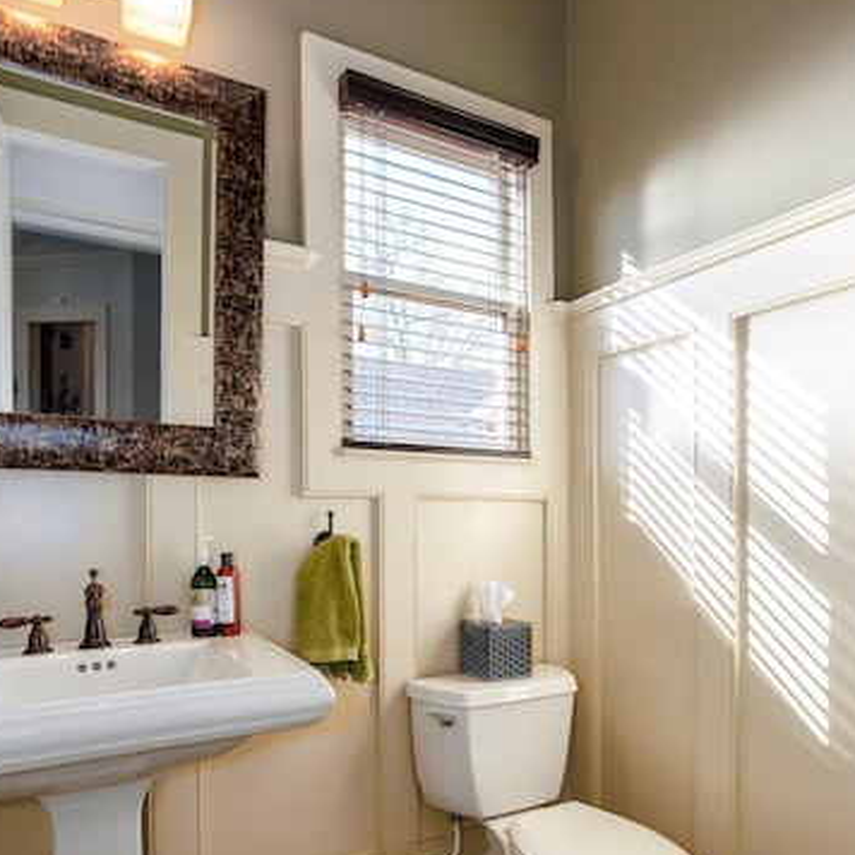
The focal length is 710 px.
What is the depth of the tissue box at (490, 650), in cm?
187.1
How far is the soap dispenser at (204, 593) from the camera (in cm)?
158.8
